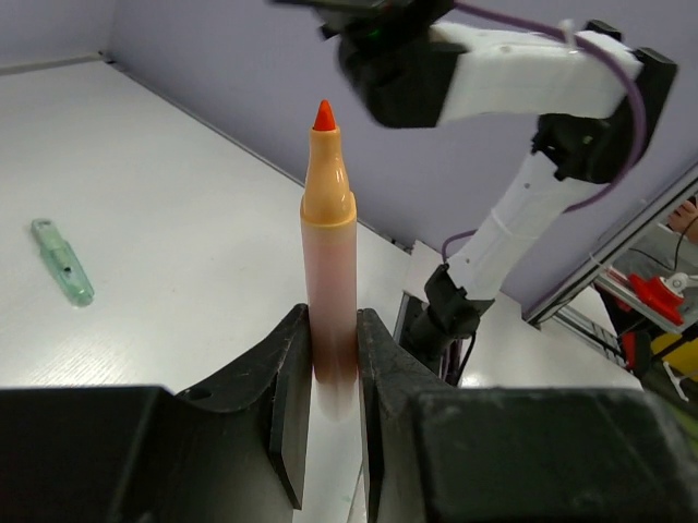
- sensor-to-surface at [182, 271] distance (cm): 53.6
- lens-to-surface at [136, 382] distance (cm): 40.9
- camera depth of the surface at [225, 309] (cm): 52.7
